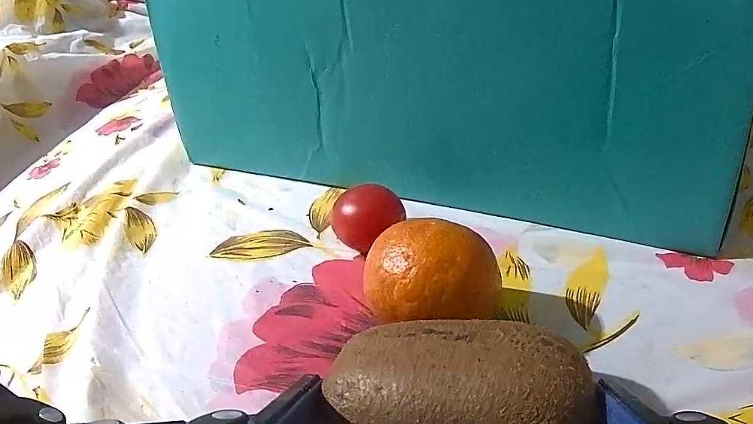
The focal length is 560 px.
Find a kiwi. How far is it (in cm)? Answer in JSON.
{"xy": [472, 397], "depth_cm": 11.6}
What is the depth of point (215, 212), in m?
0.253
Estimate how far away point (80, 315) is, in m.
0.199
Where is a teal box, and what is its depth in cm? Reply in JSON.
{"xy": [563, 71], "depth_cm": 18.2}
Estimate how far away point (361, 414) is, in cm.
12.1
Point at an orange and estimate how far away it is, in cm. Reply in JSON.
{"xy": [426, 267], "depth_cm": 16.2}
